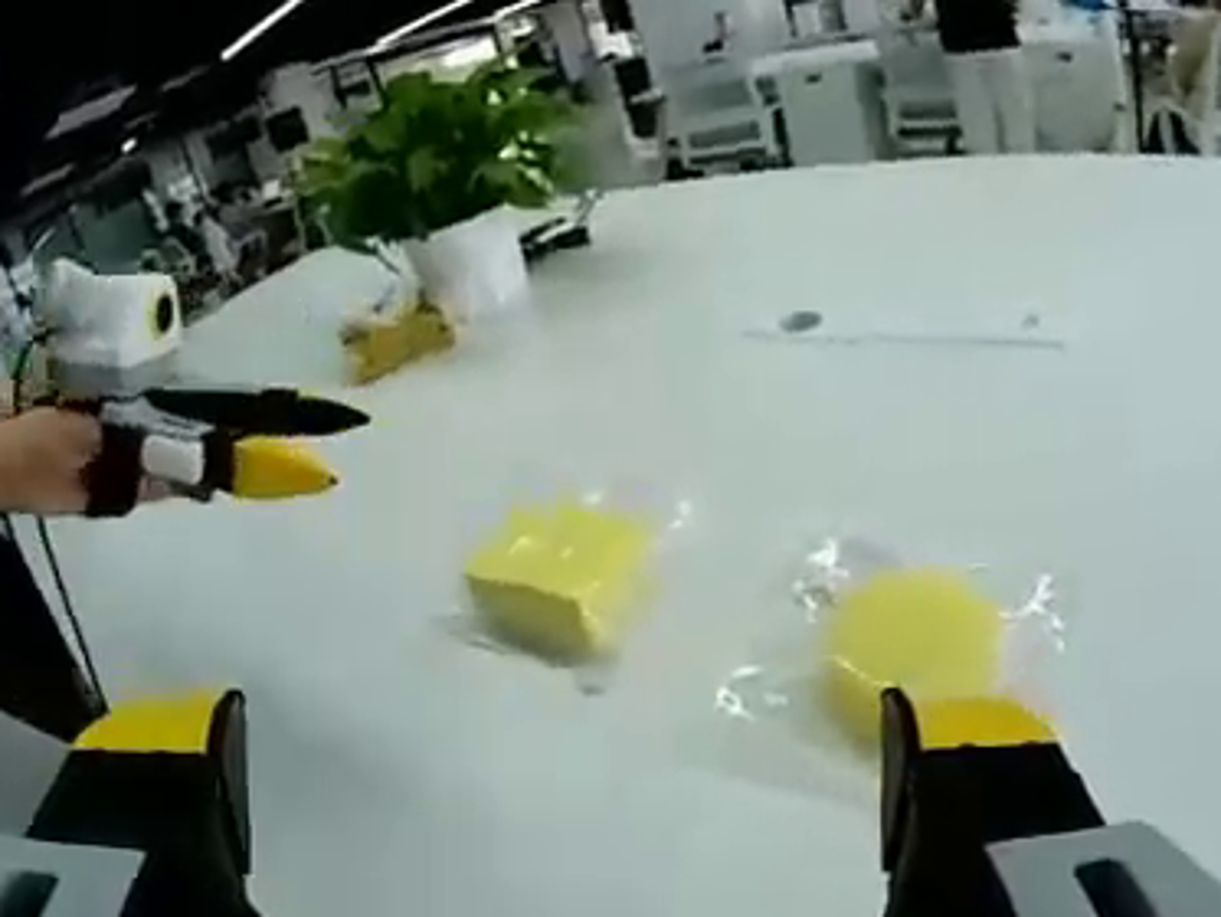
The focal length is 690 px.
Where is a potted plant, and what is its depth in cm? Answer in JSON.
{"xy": [440, 158], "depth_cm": 75.5}
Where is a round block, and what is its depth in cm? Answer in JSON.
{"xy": [908, 640], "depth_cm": 24.3}
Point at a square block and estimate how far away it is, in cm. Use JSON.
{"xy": [558, 578], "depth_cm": 35.1}
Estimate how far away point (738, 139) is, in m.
3.205
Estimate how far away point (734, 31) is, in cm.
490.3
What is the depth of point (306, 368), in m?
0.963
